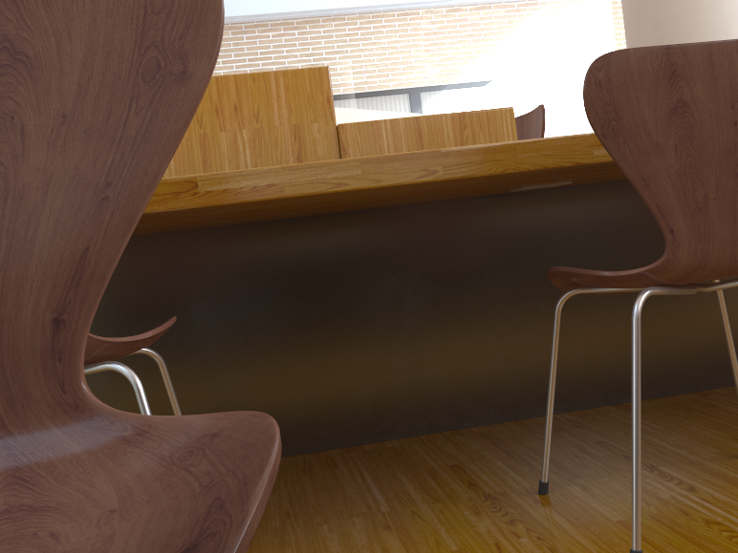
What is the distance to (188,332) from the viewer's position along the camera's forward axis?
1.96 metres

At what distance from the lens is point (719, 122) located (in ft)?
3.76

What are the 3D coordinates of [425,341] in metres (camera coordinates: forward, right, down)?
(2.04, 0.14, 0.16)

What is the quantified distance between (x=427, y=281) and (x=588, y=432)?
51 centimetres

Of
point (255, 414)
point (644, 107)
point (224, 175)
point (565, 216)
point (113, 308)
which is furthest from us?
point (565, 216)

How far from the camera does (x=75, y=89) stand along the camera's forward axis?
1.63ft

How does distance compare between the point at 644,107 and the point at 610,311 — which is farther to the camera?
the point at 610,311

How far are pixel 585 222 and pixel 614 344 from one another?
1.03 ft

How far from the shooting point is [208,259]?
1.96m

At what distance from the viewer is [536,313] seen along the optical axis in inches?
81.9

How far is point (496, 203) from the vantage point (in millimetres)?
2061

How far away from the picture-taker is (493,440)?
6.27 feet

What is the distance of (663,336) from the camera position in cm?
213

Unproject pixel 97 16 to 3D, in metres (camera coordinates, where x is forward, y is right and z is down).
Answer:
(0.50, -0.16, -0.15)

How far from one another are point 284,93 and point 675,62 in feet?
4.17

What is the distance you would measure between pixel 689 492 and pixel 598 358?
2.35ft

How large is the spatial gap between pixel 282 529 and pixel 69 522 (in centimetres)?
115

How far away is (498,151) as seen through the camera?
51.6 inches

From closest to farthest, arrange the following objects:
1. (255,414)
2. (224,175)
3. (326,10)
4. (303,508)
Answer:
(255,414) < (224,175) < (303,508) < (326,10)

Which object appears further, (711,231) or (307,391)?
(307,391)

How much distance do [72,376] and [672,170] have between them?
914 millimetres

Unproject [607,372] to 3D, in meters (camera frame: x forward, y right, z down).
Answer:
(2.11, 0.59, 0.24)

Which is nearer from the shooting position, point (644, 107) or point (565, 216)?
point (644, 107)
